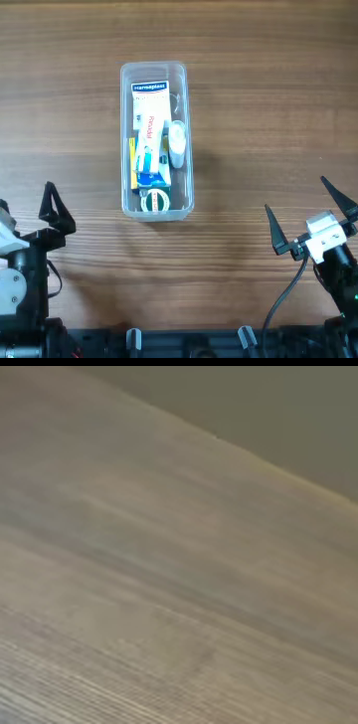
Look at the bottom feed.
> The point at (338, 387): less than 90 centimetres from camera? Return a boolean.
true
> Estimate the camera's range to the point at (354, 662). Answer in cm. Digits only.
41.0
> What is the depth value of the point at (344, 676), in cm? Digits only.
39.5
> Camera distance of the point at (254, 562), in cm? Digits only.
47.9
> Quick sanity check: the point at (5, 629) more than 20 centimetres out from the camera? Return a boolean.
true
